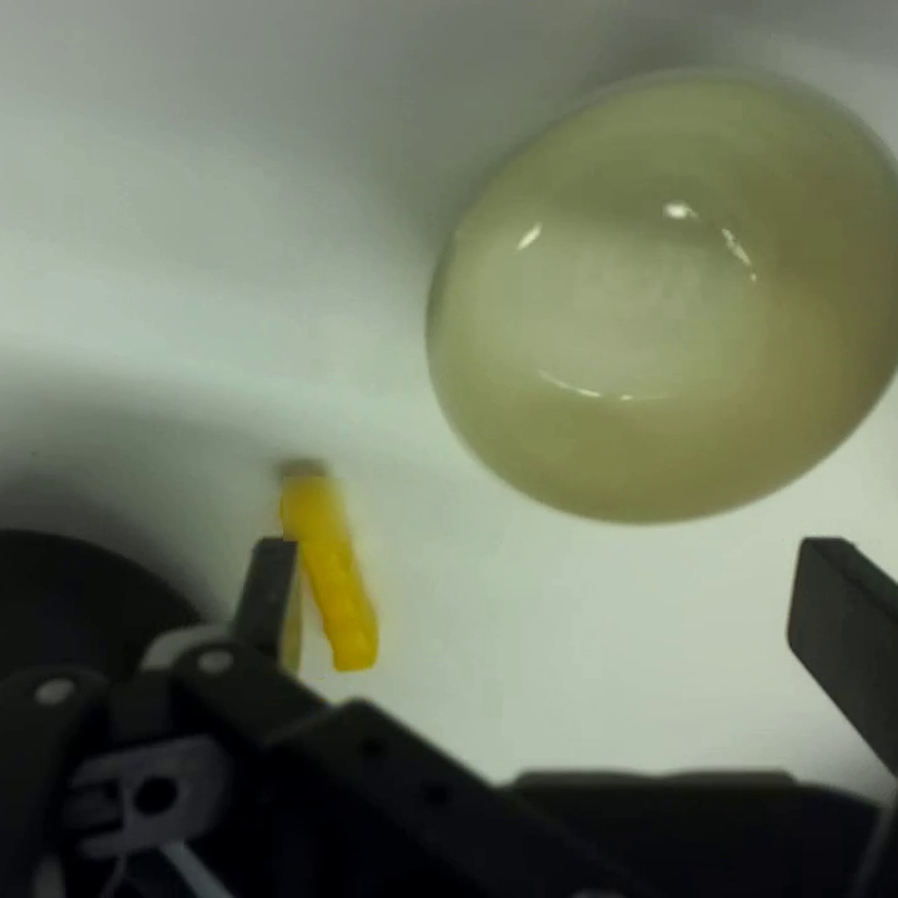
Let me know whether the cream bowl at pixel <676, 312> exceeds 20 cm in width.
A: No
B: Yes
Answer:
A
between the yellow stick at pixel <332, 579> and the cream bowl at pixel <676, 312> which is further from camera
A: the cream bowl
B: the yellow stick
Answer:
B
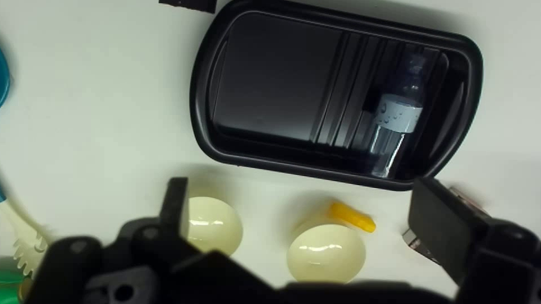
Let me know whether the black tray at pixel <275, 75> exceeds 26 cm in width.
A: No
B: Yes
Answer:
A
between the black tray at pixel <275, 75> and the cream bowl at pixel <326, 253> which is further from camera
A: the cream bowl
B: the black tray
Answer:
A
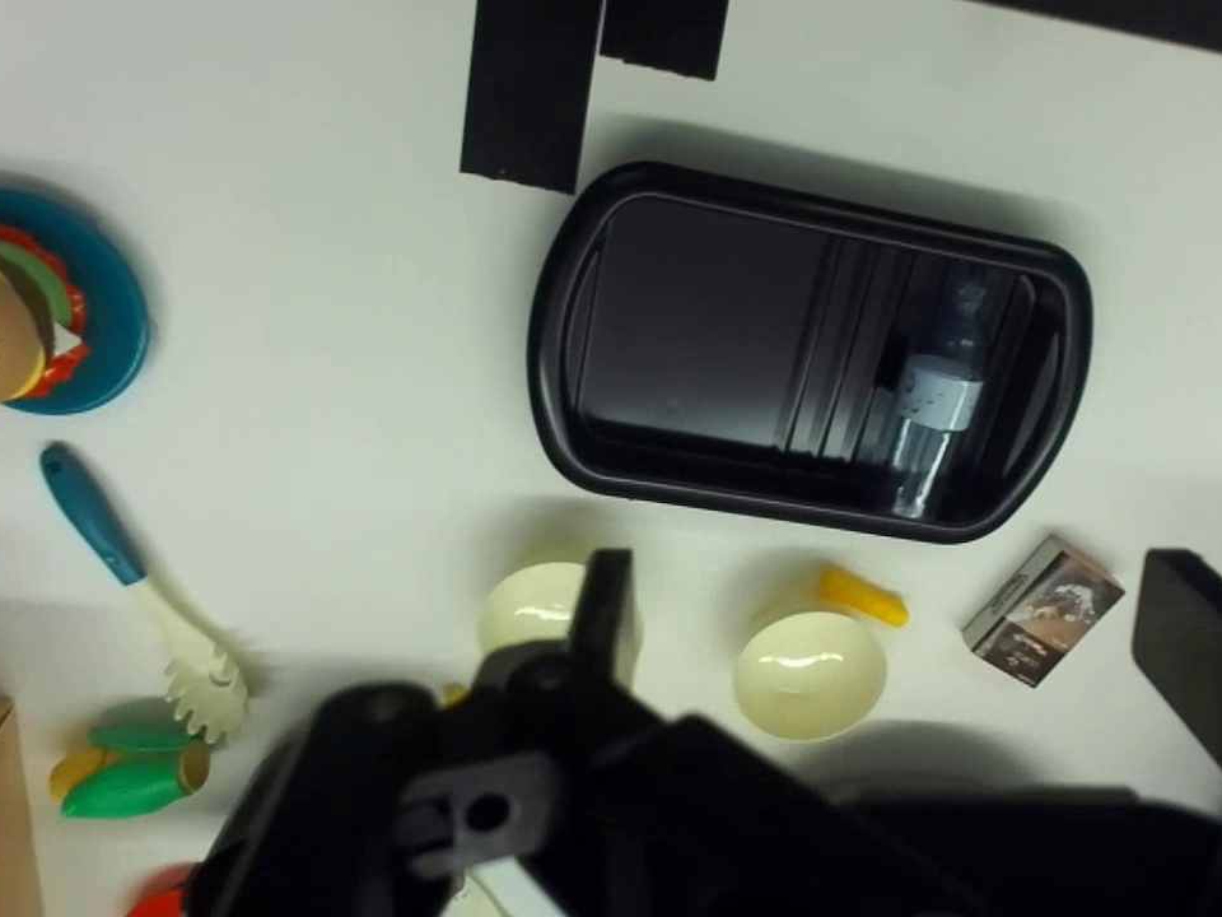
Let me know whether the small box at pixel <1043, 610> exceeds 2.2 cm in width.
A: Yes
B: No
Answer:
A
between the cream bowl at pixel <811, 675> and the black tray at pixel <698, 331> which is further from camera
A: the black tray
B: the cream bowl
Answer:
B
